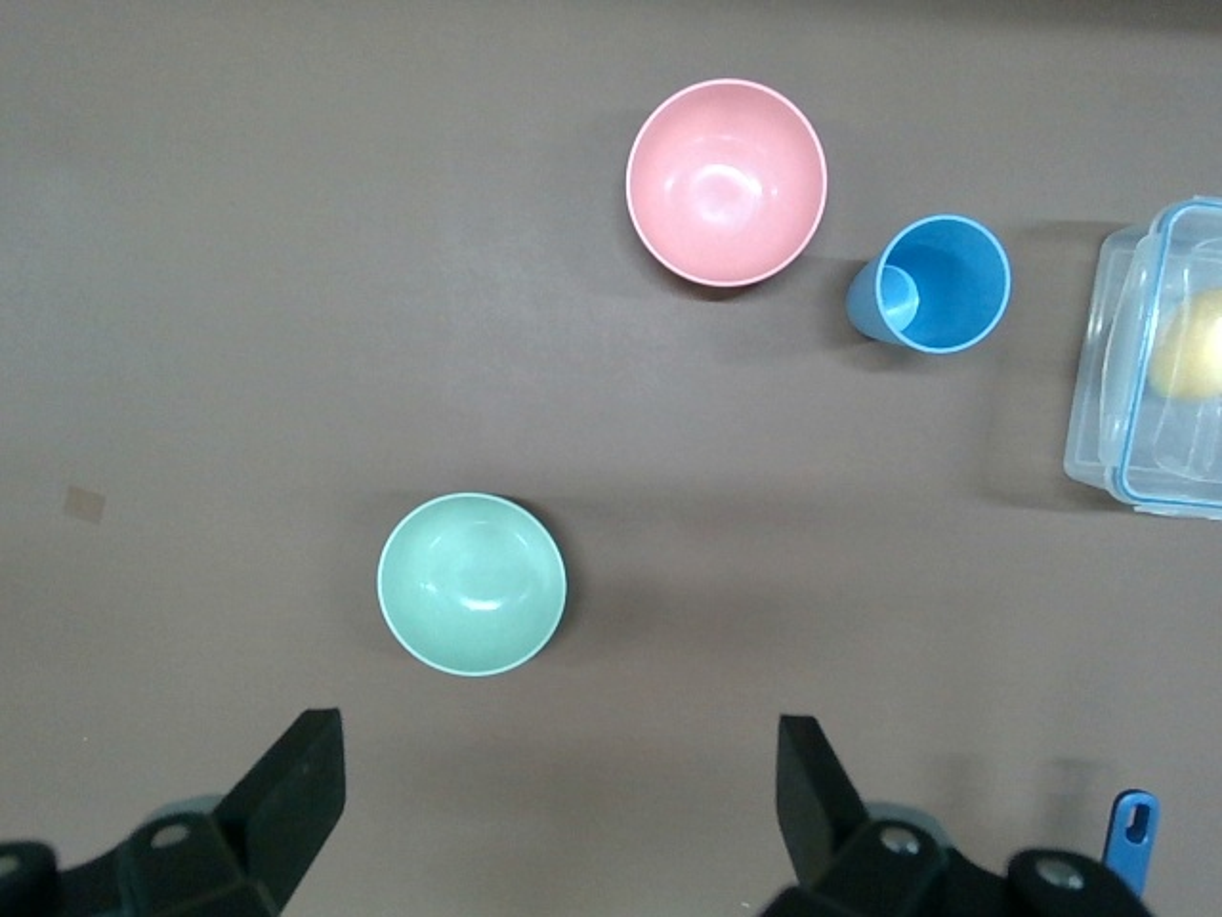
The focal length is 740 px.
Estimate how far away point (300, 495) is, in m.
0.575
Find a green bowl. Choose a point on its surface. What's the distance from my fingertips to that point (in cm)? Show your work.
Where the fingertips would meet: pixel (567, 730), depth ≈ 16.4 cm
Green bowl: pixel (474, 581), depth ≈ 57.5 cm
Forward = object depth - fingertip depth = 57.5 - 16.4 = 41.1 cm
Right of the fingertips ≈ -9.9 cm
Down from the fingertips ≈ 3.4 cm
Distance = √(forward² + right² + down²) = √(41.1² + (-9.9)² + 3.4²) = 42.4 cm
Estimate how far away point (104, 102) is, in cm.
54.0
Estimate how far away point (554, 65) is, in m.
0.537
